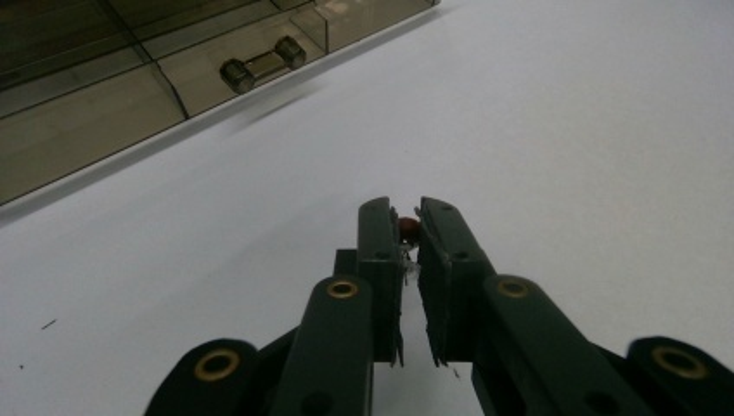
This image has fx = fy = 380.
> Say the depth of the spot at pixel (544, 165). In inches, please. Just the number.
6.5
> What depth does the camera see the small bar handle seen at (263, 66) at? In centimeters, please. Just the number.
15.2
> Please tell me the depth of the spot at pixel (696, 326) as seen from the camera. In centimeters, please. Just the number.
13.4
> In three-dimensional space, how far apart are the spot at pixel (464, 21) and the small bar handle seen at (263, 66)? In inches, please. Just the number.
4.8
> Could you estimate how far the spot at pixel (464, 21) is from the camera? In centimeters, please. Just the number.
21.1
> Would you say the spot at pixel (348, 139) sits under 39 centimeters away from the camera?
Yes
